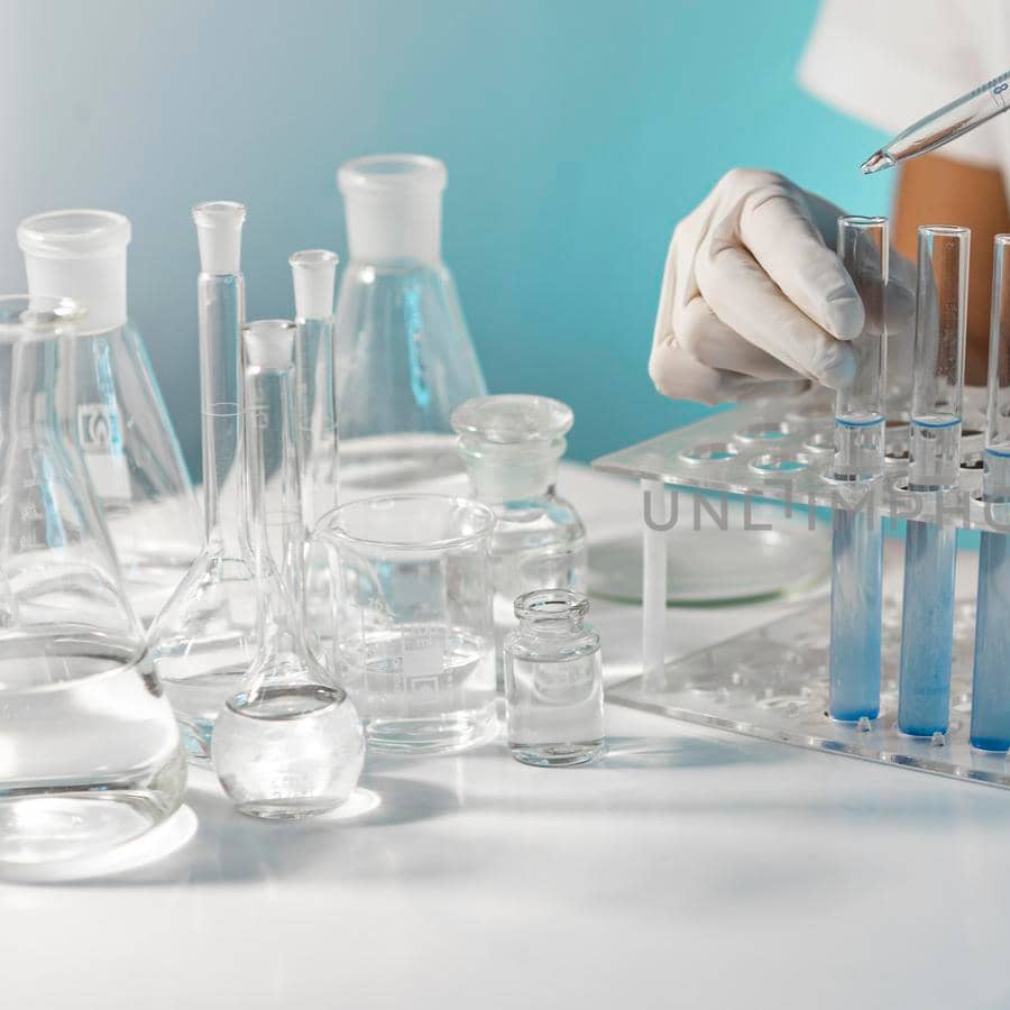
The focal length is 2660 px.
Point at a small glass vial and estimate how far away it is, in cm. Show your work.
Position in the image: (521, 493)
Opposite edges: (505, 396), (539, 588)
Size in pixels = √((539 - 505)² + (588 - 396)²) = 195 px
Real size ≈ 6.4 cm
Distance from the camera = focal length · real size / size in pixels = 2660 · 6.4 / 195 = 87.3 cm
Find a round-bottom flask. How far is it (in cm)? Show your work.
Position in the image: (284, 680)
Opposite edges: (266, 320), (292, 816)
Size in pixels = √((292 - 266)² + (816 - 320)²) = 497 px
Real size ≈ 13.9 cm
Distance from the camera = focal length · real size / size in pixels = 2660 · 13.9 / 497 = 74.4 cm
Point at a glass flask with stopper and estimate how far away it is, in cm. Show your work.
Position in the image: (220, 568)
Opposite edges: (203, 756), (225, 202)
Size in pixels = √((225 - 203)² + (756 - 202)²) = 554 px
Real size ≈ 16.4 cm
Distance from the camera = focal length · real size / size in pixels = 2660 · 16.4 / 554 = 78.7 cm
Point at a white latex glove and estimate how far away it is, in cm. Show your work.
Position in the image: (759, 295)
Opposite edges: (694, 397), (817, 196)
Size in pixels = √((817 - 694)² + (397 - 196)²) = 236 px
Real size ≈ 7.9 cm
Distance from the camera = focal length · real size / size in pixels = 2660 · 7.9 / 236 = 89.0 cm
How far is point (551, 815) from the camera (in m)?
0.760
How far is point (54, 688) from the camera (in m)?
0.706
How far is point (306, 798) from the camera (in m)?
0.746
